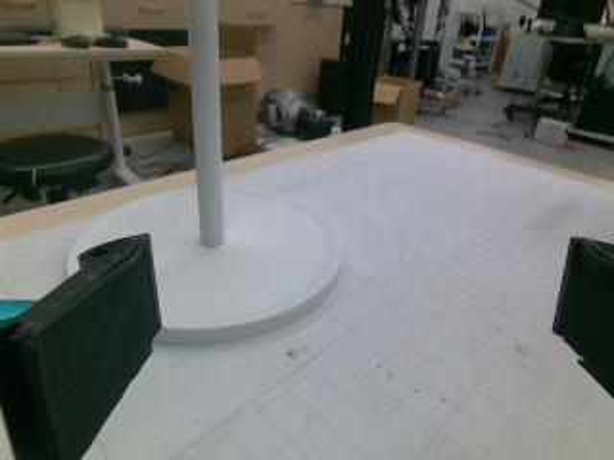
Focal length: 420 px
Relative to the camera, is the surface at (14, 73) farther off than the surface at (233, 91)? Return a boolean. -> False
How far apart are the surface at (233, 91) and the surface at (513, 240) in real space, point to point? (Unit: metres) -> That's roughly 2.05 m.
Depth estimate for the surface at (513, 240), please. (Unit: metres) -> Estimated at 0.39 m.
am i right that the surface at (219, 41) is further from camera than the surface at (377, 23)
Return a boolean. -> True
How far from the camera would you say the surface at (471, 175) is? (Unit: metres) -> Around 0.54 m.
In the actual world, the surface at (471, 175) is how far from the surface at (14, 73)? (Unit: metres) -> Roughly 1.97 m in a straight line.
Give the depth of the surface at (210, 232) relative to the camera. (Unit: metres) -> Estimated at 0.32 m.
need distance the surface at (377, 23) to the surface at (210, 232)
(Unit: metres) -> Estimated: 1.43 m.
